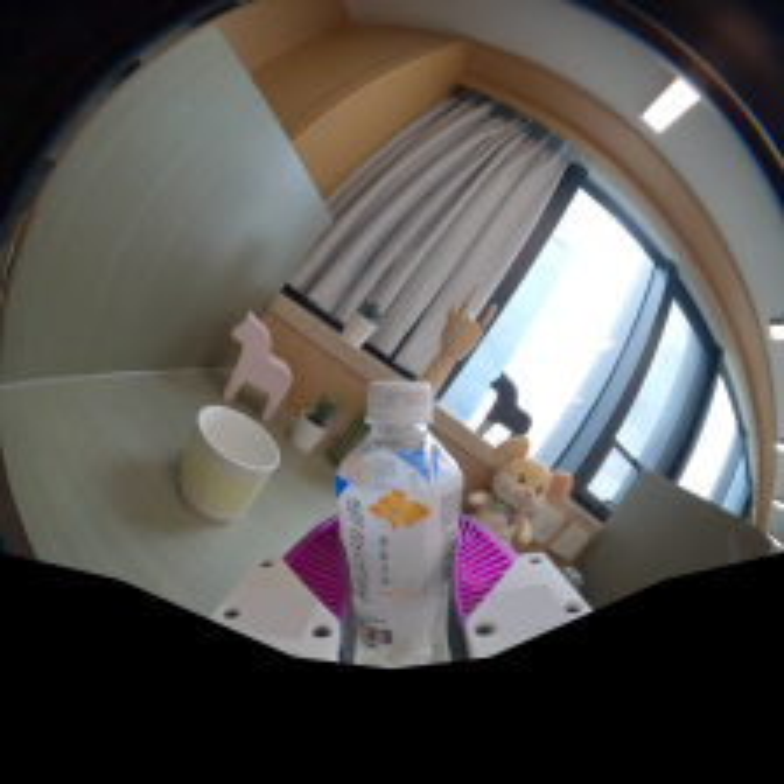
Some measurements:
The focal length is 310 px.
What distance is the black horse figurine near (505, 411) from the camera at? 0.67m
